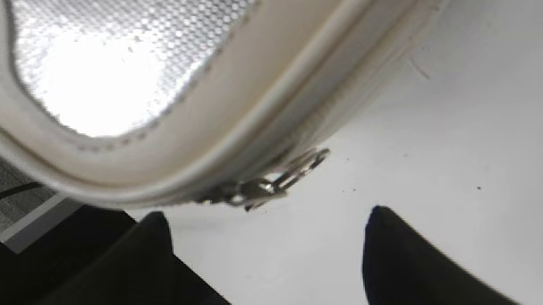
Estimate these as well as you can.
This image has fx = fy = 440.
<question>Based on the wrist camera image, which vertical direction must the end effector shift to point directly at the bag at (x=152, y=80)?</question>
<answer>up</answer>
<question>How far should you strafe to line up with the bag? Measure in centimetres.</question>
<answer>2.1 cm to the left</answer>
<question>How far off is the bag from whoever took this picture? Measure in centimetres.</question>
<answer>7.7 cm</answer>
